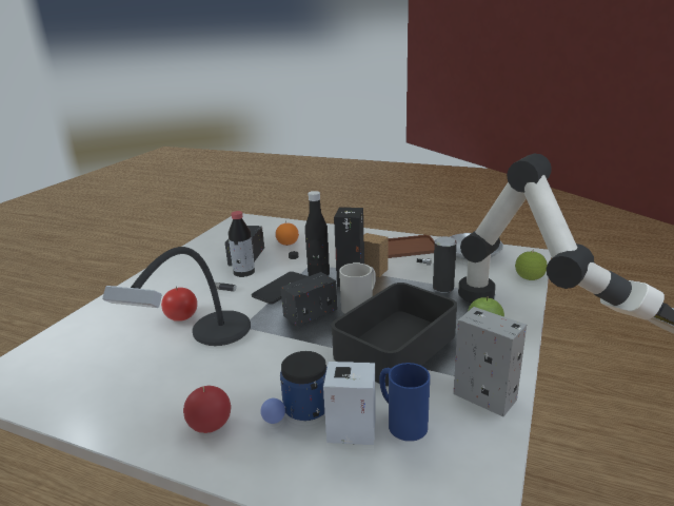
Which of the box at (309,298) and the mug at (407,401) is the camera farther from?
box
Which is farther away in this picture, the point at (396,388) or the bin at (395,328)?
bin at (395,328)
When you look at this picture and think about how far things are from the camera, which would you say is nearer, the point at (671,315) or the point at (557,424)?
point at (671,315)
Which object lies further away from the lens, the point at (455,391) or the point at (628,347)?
point at (628,347)
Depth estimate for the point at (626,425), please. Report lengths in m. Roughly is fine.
2.09
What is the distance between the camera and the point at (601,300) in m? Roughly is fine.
1.07
